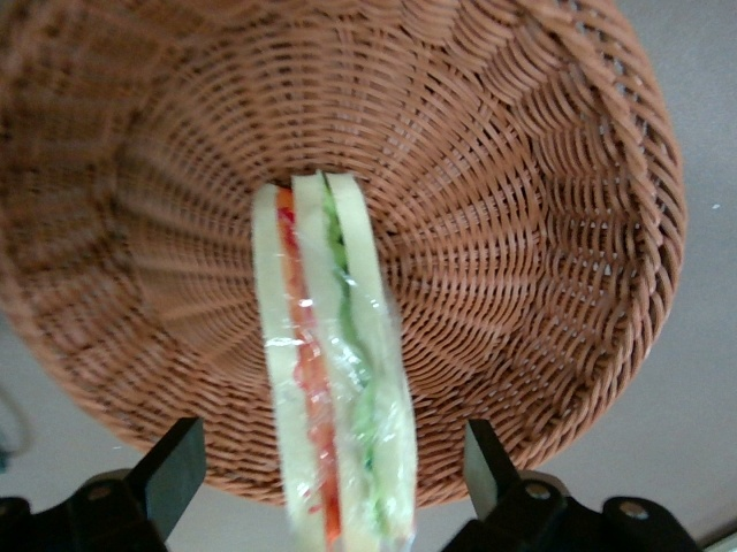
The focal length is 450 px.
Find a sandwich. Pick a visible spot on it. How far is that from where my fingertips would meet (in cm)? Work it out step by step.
Where the fingertips would meet: at (338, 425), depth ≈ 16.3 cm
Sandwich: at (341, 399), depth ≈ 16.3 cm
Ahead = object depth - fingertip depth = 16.3 - 16.3 = 0.0 cm
Right of the fingertips ≈ 0.1 cm
Down from the fingertips ≈ -0.9 cm
Total distance = √(ahead² + right² + down²) = √(0.0² + 0.1² + (-0.9)²) = 0.9 cm
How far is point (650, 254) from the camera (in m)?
0.166
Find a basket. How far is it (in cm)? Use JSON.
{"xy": [500, 127], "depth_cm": 18.8}
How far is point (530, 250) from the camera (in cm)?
21.5
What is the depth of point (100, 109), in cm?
18.5
